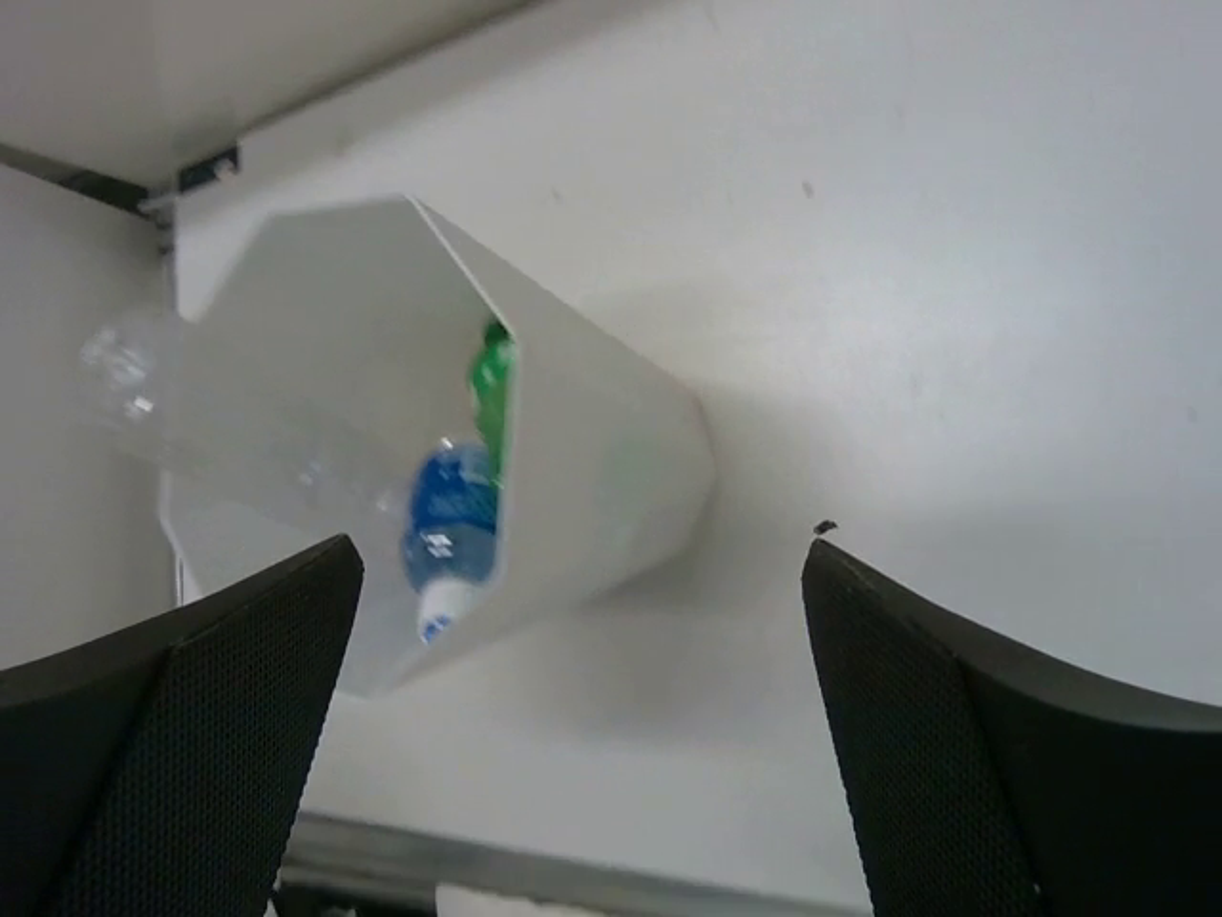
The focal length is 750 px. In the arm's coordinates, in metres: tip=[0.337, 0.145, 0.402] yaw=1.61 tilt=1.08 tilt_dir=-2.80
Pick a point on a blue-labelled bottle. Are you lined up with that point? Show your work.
Blue-labelled bottle: pixel (449, 516)
Where the gripper would land, going straight down: (883, 556)
Offset right in the image ≈ -0.177 m
Offset up in the image ≈ 0.018 m
Image right, in the arm's axes = (cos(yaw), sin(yaw)) = (cos(1.61), sin(1.61)) = (-0.039, 0.999)
Image up, in the arm's axes = (-sin(yaw), cos(yaw)) = (-0.999, -0.039)
Move = offset right * image right + offset up * image up = -0.177 * (-0.039, 0.999) + 0.018 * (-0.999, -0.039) = (-0.011, -0.178) m
Goal = tip + move = (0.337, 0.145) + (-0.011, -0.178) = (0.326, -0.033) m
Length of the move = sqrt((-0.011)^2 + (-0.178)^2) = 0.178 m
Lined up (within 0.02 m)? 0.178 >= 0.02, so no
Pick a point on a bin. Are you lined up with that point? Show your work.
Bin: pixel (592, 507)
Where the gripper would land, going straight down: (883, 556)
Offset right in the image ≈ -0.094 m
Offset up in the image ≈ 0.022 m
Image right, in the arm's axes = (cos(yaw), sin(yaw)) = (cos(1.61), sin(1.61)) = (-0.039, 0.999)
Image up, in the arm's axes = (-sin(yaw), cos(yaw)) = (-0.999, -0.039)
Move = offset right * image right + offset up * image up = -0.094 * (-0.039, 0.999) + 0.022 * (-0.999, -0.039) = (-0.018, -0.095) m
Goal = tip + move = (0.337, 0.145) + (-0.018, -0.095) = (0.319, 0.050) m
Length of the move = sqrt((-0.018)^2 + (-0.095)^2) = 0.097 m
Lined up (within 0.02 m)? 0.097 >= 0.02, so no
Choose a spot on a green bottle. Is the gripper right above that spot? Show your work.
Green bottle: pixel (493, 388)
Where the gripper would land, going straight down: (883, 556)
Offset right in the image ≈ -0.176 m
Offset up in the image ≈ 0.091 m
Image right, in the arm's axes = (cos(yaw), sin(yaw)) = (cos(1.61), sin(1.61)) = (-0.039, 0.999)
Image up, in the arm's axes = (-sin(yaw), cos(yaw)) = (-0.999, -0.039)
Move = offset right * image right + offset up * image up = -0.176 * (-0.039, 0.999) + 0.091 * (-0.999, -0.039) = (-0.084, -0.179) m
Goal = tip + move = (0.337, 0.145) + (-0.084, -0.179) = (0.253, -0.034) m
Length of the move = sqrt((-0.084)^2 + (-0.179)^2) = 0.198 m
Lined up (within 0.02 m)? 0.198 >= 0.02, so no
